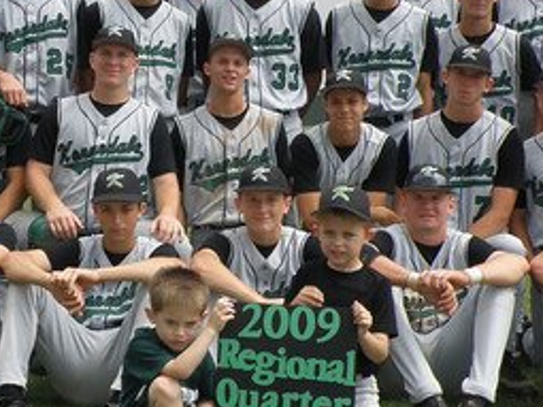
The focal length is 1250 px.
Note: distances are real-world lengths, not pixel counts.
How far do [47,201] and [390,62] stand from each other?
1961 mm

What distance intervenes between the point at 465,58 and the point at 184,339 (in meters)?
2.06

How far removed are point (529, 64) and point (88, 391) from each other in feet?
9.21

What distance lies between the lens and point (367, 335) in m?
4.44

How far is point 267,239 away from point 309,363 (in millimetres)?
884

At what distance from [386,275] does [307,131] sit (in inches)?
44.5

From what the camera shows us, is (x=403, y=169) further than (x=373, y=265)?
Yes

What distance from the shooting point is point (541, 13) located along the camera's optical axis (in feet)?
21.7

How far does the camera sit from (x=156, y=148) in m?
5.51

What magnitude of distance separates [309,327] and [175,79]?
2.18 meters

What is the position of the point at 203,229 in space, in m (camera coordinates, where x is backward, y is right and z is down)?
(-5.68, -0.31, 0.12)

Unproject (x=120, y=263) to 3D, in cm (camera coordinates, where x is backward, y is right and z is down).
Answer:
(-511, -62, 24)

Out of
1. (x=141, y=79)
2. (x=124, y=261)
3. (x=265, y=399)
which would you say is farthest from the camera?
(x=141, y=79)

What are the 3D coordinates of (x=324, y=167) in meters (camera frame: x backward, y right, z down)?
(-5.71, 0.24, -0.17)

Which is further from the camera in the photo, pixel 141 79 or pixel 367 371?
pixel 141 79

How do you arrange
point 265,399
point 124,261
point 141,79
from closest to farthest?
point 265,399 → point 124,261 → point 141,79

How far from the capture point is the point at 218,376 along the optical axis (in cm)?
436

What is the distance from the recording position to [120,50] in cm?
546

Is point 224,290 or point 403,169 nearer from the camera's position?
point 224,290

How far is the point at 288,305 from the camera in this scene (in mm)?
4543

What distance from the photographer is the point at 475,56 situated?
18.7 feet

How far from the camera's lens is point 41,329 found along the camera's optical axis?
4.93 m

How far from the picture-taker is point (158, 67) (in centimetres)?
611
